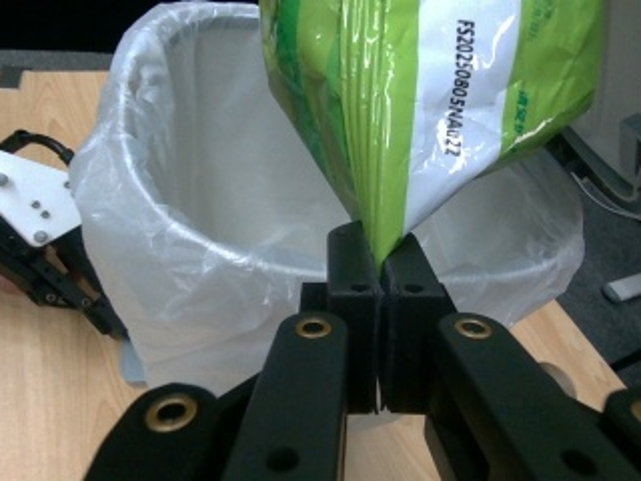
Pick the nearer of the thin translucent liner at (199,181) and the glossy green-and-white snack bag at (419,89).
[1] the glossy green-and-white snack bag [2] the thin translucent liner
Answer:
[1]
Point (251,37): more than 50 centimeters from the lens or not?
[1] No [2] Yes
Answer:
[1]
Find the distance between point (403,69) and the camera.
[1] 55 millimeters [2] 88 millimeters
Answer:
[2]
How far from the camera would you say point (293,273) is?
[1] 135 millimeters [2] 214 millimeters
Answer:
[1]
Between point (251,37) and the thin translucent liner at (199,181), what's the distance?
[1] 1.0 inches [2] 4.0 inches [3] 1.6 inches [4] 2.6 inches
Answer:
[2]
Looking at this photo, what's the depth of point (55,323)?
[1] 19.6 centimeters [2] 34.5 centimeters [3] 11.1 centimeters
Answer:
[2]
